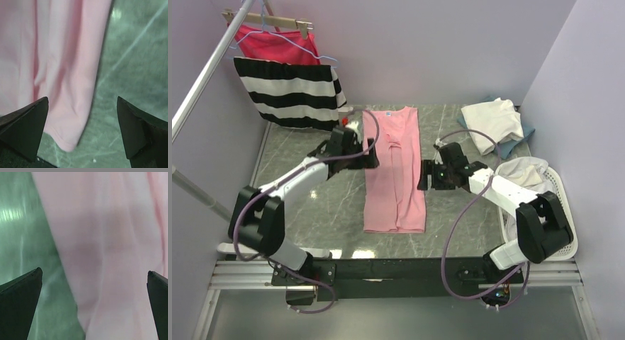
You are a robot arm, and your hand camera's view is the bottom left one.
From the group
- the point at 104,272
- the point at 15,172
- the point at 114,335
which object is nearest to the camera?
the point at 15,172

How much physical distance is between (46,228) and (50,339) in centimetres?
15.2

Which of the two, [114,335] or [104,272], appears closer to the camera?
[104,272]

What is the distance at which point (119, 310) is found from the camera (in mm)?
278

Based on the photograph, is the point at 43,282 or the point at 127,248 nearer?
the point at 43,282

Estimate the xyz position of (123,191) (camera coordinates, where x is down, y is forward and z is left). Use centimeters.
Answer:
(-9.0, 25.0, -5.5)

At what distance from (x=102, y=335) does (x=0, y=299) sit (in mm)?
221

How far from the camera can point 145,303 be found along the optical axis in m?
0.29

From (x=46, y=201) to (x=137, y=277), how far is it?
169 mm

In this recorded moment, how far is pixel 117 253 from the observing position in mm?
263

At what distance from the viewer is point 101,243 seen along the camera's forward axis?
0.834ft

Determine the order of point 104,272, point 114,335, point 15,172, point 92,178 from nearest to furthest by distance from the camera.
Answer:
point 15,172, point 92,178, point 104,272, point 114,335

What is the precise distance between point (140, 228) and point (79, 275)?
0.11 m

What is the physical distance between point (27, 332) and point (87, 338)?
16.9 cm

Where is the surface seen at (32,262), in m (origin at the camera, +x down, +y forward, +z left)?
(0.008, 0.236, 0.064)

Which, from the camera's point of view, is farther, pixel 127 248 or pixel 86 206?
pixel 127 248

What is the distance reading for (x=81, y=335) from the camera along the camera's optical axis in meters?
0.27

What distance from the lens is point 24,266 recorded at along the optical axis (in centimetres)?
23.4

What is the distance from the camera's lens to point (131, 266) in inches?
10.69

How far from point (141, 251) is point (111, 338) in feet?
0.47

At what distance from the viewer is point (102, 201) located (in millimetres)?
245

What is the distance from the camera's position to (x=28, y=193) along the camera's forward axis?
22.2 cm

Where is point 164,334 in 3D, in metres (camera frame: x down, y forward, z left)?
(0.046, 0.104, -0.047)
